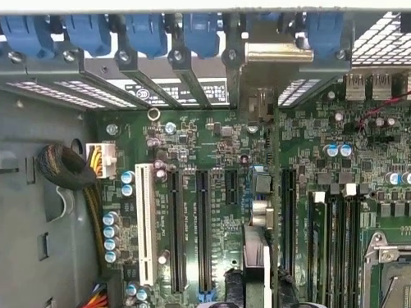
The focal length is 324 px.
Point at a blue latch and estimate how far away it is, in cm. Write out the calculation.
Location: (145, 34)
Edge pixels: (127, 38), (165, 32)
Size in the image = √((165 − 127)² + (38 − 32)²) = 38 px
Actual size ≈ 1.3 cm
Depth = focal length × actual size / size in the image = 324 × 1.3 / 38 = 11.1 cm
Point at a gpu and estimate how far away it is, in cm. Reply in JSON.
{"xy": [257, 259], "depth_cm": 13.2}
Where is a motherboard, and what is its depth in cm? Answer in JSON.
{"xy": [200, 145], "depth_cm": 23.2}
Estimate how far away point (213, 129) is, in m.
0.229
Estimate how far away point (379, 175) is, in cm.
23.5
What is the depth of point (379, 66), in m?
0.193
